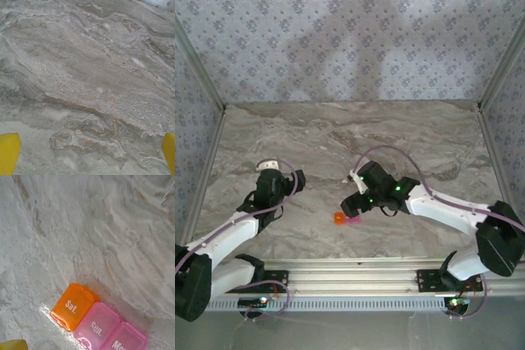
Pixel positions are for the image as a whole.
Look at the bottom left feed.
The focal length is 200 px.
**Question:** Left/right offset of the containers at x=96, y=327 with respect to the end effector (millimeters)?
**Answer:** left by 17 mm

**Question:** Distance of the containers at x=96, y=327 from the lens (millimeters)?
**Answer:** roughly 175 mm

